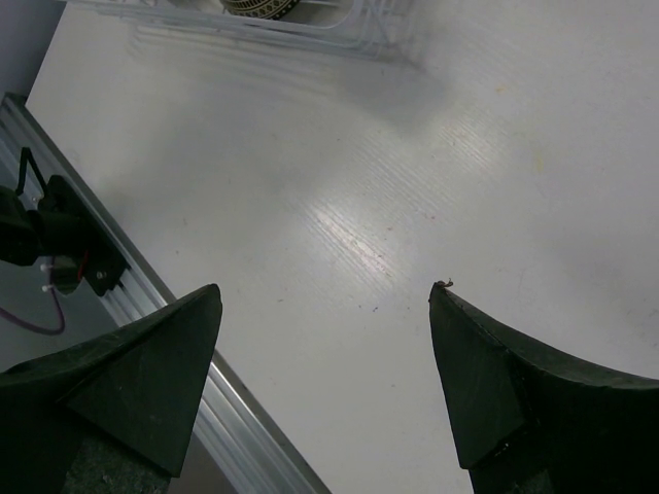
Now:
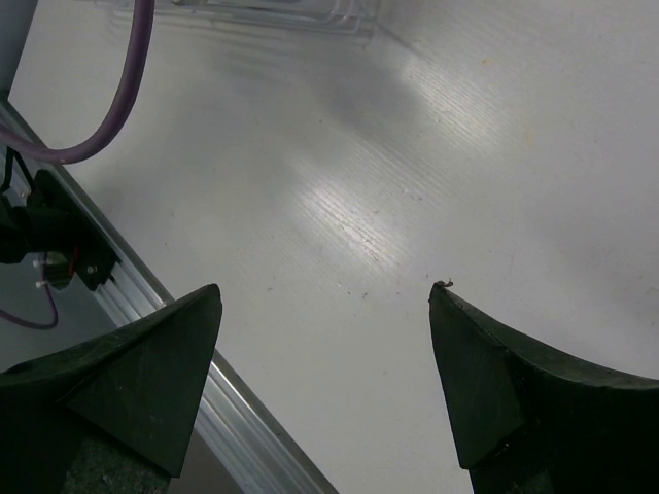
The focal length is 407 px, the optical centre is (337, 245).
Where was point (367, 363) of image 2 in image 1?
[375, 376]
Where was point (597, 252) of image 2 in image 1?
[603, 274]
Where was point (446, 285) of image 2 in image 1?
on the gripper
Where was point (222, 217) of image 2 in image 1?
[236, 228]
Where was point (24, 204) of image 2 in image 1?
[35, 208]
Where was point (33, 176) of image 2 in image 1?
[46, 181]
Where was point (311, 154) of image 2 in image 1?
[327, 171]
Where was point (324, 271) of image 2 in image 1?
[336, 284]
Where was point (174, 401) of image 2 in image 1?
on the gripper
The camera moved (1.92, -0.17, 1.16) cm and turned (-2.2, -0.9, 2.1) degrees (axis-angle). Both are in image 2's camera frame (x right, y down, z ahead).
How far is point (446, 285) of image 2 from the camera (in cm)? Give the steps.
Match in image 1: it moves with the camera, so can't triangulate
Estimated depth ~ 34.4 cm
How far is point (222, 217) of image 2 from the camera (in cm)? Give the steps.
Match in image 1: (236, 228)
Lens distortion: small
Corrected for the turn = (236, 228) rotated by (2.2, 0.9, -2.1) degrees = (242, 216)
Parallax in x = 242 - 222 = 20 px
Pixels from centre = 242 - 337 = -95 px
Depth = (focal length * move right - pixels from centre * move ahead) / parallax = (407 * 1.92 - (-95) * 1.16) / 20 = (781.44 - (-110.2)) / 20 = 891.64 / 20 = 44.6 cm
